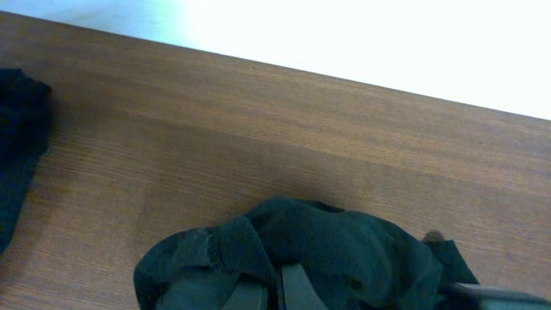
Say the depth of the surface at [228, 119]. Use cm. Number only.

42.9

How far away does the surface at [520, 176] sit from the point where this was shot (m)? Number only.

0.420

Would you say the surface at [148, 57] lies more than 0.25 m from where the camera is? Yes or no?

yes

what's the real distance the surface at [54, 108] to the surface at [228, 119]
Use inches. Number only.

10.3

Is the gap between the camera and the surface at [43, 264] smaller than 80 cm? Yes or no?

yes

